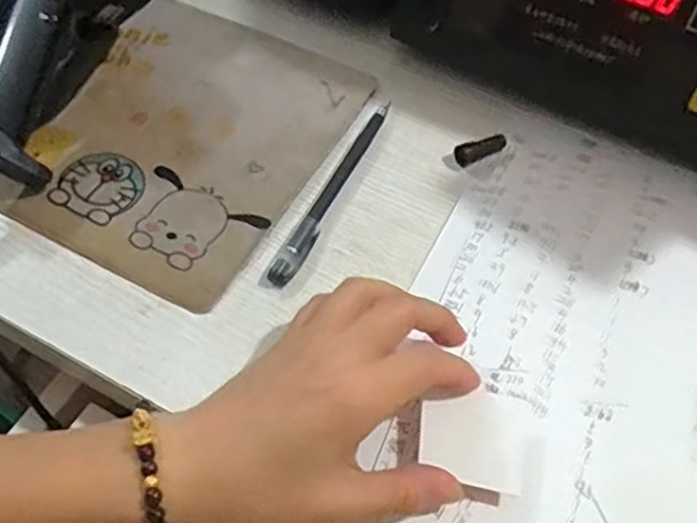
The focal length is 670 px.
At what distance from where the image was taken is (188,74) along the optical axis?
45.2cm

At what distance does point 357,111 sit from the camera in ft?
1.438

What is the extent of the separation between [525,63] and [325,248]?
18.8 cm

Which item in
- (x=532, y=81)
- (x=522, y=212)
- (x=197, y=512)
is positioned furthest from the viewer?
(x=532, y=81)

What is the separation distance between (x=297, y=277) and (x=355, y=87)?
0.508ft

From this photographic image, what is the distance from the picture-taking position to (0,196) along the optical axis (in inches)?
14.87

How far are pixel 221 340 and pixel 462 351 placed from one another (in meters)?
0.124

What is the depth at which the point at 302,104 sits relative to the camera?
0.440 m

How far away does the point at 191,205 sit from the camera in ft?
1.284

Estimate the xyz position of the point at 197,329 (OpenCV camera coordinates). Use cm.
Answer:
(-7.8, 3.5, 34.7)

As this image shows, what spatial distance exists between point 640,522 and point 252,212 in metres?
0.252

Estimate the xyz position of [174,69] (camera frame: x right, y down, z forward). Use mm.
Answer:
(-119, -131, 455)

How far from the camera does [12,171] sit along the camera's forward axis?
37.6 cm

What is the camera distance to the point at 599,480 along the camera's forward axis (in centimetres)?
31.4

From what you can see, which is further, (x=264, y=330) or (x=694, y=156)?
(x=694, y=156)

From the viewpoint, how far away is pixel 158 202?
15.39 inches

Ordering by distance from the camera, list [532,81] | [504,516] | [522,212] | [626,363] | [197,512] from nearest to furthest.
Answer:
1. [197,512]
2. [504,516]
3. [626,363]
4. [522,212]
5. [532,81]

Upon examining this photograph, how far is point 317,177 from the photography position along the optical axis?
408mm

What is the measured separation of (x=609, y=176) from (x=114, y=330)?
30.5 centimetres

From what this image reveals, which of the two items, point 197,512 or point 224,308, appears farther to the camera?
point 224,308

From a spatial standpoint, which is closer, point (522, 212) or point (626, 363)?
point (626, 363)

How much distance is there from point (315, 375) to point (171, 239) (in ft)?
0.464

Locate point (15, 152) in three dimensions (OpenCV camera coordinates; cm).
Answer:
(-18.8, -6.2, 37.6)
